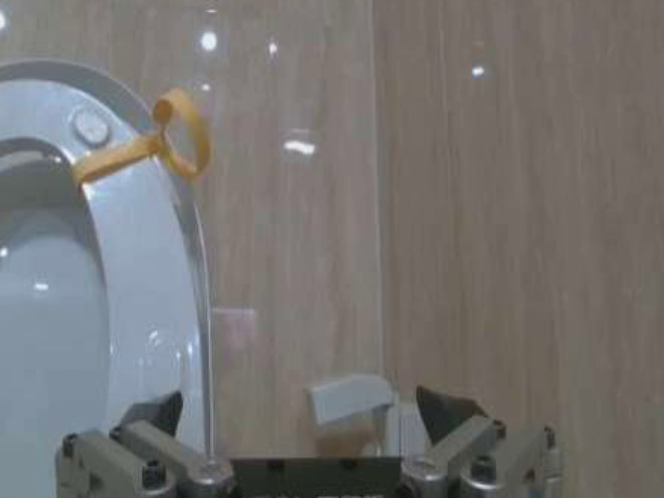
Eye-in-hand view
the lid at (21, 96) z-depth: 47.5 cm.
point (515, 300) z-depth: 49.3 cm.
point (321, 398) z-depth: 66.2 cm.
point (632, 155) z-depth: 37.2 cm.
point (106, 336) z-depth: 47.0 cm.
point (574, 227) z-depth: 42.3 cm.
